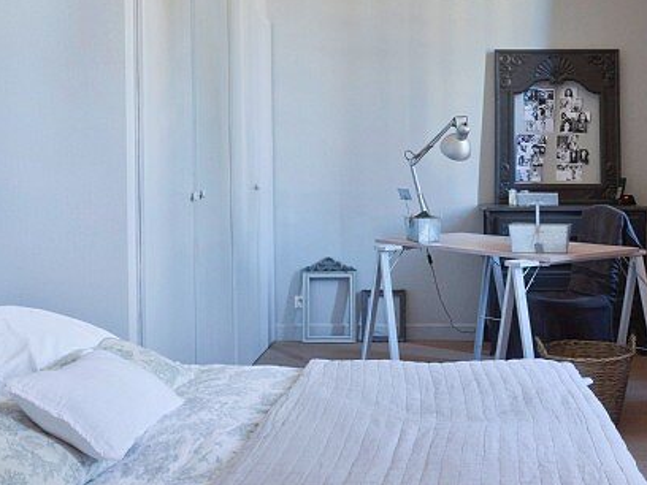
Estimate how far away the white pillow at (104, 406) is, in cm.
185.6
